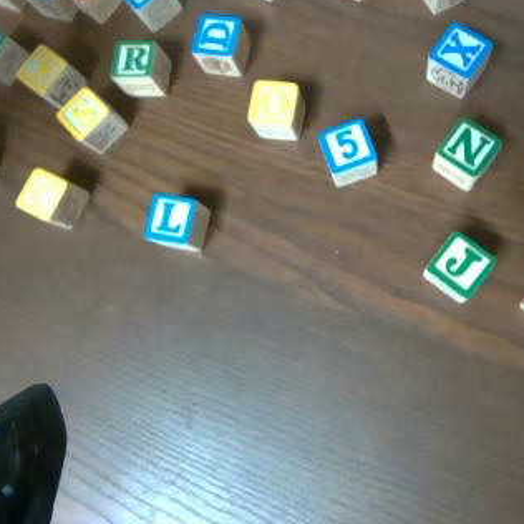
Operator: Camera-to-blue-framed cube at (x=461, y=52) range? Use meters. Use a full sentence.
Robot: The blue-framed cube at (x=461, y=52) lies at roughly 0.341 metres from the camera.
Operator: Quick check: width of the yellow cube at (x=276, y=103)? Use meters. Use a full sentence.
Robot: The width across the yellow cube at (x=276, y=103) works out to 0.036 metres.
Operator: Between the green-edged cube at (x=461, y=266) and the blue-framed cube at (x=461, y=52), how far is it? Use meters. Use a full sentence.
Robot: The actual distance between the blue-framed cube at (x=461, y=52) and the green-edged cube at (x=461, y=266) is close to 0.137 metres.
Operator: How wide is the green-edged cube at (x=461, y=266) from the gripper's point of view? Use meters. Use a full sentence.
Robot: The span of the green-edged cube at (x=461, y=266) from edge to edge is 0.030 metres.
